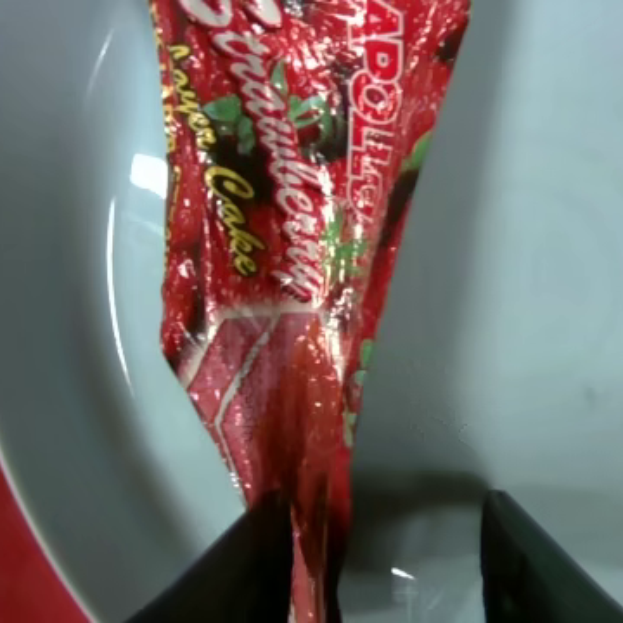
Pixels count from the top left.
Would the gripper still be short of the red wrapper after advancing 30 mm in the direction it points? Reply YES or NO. NO.
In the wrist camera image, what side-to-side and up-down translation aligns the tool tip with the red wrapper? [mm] 12 mm left, then 68 mm up.
